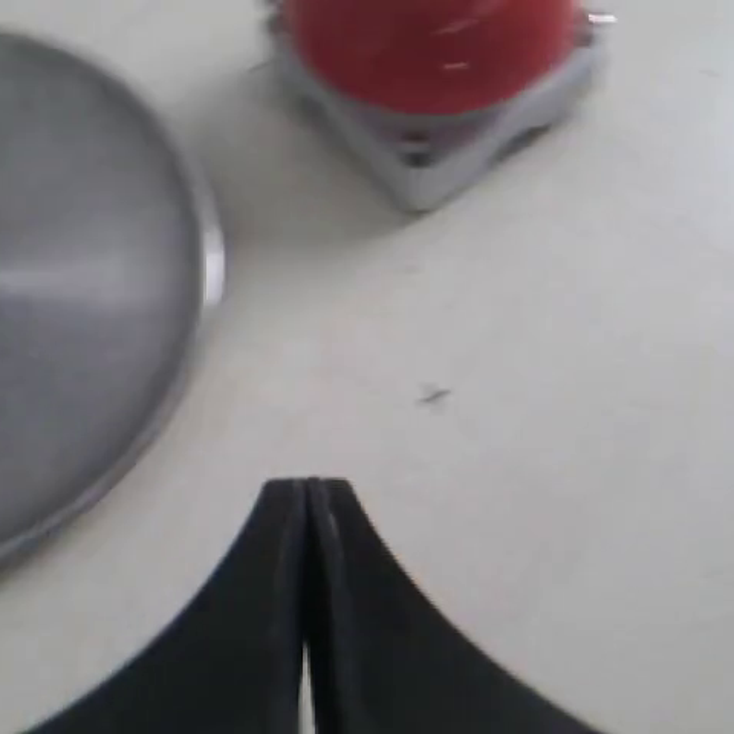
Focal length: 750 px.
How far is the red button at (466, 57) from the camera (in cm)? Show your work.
Actual size ≈ 7.6 cm
Opposite edges: (303, 57), (565, 57)
Size in pixels = 565 - 303 = 262 px
Distance = focal length * actual size / size in pixels = 750 * 7.6 / 262 = 21.8 cm
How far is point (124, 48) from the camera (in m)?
0.279
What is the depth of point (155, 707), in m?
0.061
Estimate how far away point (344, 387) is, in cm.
22.6
